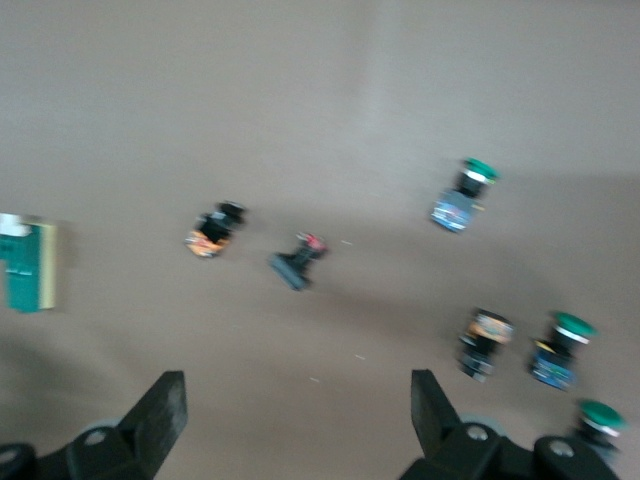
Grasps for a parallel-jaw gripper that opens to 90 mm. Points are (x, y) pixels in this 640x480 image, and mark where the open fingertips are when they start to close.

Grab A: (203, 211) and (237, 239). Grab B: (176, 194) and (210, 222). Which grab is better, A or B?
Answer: A

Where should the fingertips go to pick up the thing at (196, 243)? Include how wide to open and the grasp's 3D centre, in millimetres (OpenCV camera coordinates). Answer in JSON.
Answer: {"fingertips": [[202, 213], [236, 241]], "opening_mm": 56, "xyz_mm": [-129, -18, 482]}

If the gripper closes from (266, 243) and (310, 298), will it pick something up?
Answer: Yes

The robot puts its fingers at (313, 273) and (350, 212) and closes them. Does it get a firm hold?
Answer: No

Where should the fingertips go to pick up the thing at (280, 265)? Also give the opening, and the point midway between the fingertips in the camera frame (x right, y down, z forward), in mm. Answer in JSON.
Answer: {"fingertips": [[272, 244], [318, 275]], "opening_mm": 68, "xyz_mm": [-33, 23, 473]}

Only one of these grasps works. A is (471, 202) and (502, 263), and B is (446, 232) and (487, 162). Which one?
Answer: B

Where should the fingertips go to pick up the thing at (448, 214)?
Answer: [[440, 182], [483, 208]]

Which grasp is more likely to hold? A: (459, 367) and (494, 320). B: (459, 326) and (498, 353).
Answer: B

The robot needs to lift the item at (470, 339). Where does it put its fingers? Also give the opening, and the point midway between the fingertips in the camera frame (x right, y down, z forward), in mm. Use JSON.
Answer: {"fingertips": [[456, 331], [499, 352]], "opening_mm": 55, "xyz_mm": [182, 117, 451]}

